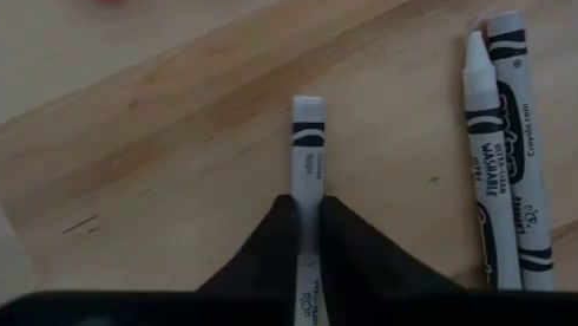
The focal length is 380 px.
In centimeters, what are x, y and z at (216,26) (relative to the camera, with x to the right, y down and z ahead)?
(-1.8, -3.4, 9.3)

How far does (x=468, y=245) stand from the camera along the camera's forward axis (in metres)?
0.11

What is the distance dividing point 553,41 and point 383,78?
4.5 cm

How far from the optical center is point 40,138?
95mm

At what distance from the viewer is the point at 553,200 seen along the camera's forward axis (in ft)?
0.35

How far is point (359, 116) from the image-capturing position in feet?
0.33

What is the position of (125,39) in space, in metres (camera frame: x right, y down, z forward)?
(-0.041, -0.031, 0.092)

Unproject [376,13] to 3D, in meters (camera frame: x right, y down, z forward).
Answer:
(0.022, -0.037, 0.095)

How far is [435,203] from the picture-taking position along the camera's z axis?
0.10 metres

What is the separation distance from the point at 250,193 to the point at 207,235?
0.66 inches

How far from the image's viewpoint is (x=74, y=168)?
0.10 metres

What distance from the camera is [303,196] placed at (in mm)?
101

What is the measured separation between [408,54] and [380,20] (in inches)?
0.44

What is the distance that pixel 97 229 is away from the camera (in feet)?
0.33

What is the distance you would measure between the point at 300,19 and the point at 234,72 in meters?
0.02

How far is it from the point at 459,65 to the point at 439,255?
0.05 m

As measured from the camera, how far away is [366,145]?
0.10m
